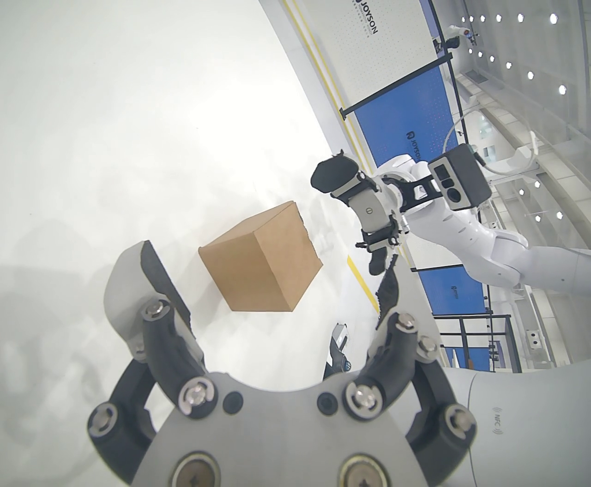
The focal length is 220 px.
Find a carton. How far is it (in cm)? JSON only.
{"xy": [262, 258], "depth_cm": 18.4}
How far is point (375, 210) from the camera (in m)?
0.29
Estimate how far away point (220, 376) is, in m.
0.06
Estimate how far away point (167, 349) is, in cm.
6.4
